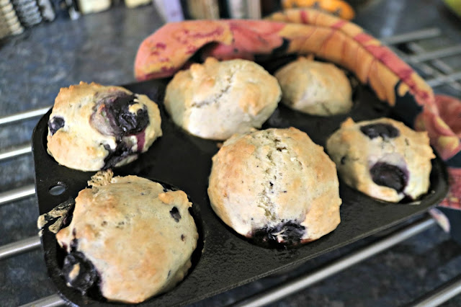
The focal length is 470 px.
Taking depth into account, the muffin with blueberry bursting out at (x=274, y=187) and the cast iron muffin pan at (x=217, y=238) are 0.042 m apart.
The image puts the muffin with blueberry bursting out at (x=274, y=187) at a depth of 0.260 m.
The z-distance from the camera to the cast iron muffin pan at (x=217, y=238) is 0.259 m.
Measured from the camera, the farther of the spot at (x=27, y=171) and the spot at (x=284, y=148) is the spot at (x=27, y=171).
